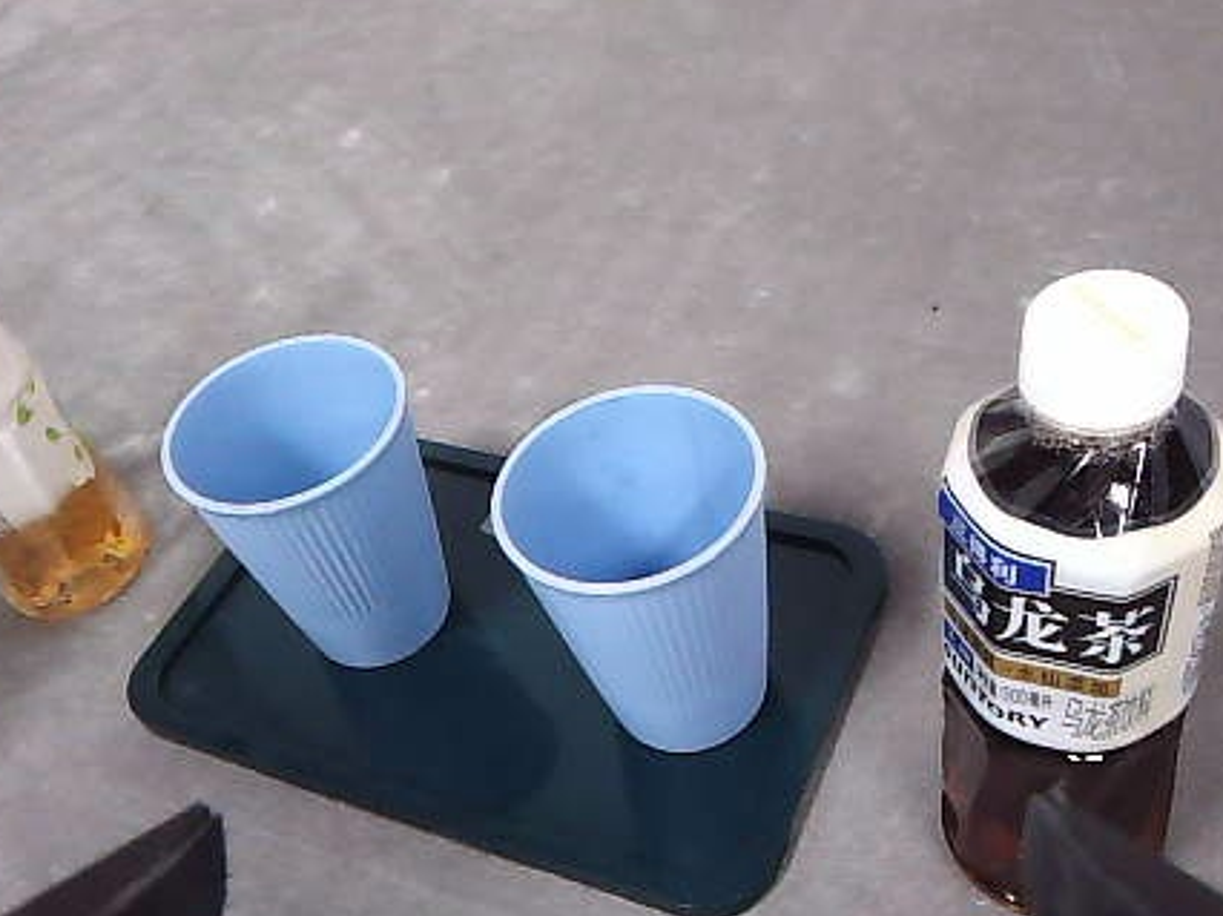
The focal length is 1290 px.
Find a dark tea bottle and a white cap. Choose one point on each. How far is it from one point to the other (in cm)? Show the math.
Dark tea bottle: at (1089, 492), depth ≈ 26.3 cm
White cap: at (1106, 328), depth ≈ 24.9 cm
Offset across the image ≈ 3.1 cm
Depth offset = 26.3 - 24.9 = 1.4 cm
Straight-line distance = sqrt(offset across the image^2 + depth offset^2) = sqrt(3.1^2 + 1.4^2) = 3.4 cm
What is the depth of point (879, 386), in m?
0.540
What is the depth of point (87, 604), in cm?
53.8
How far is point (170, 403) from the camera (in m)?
0.622
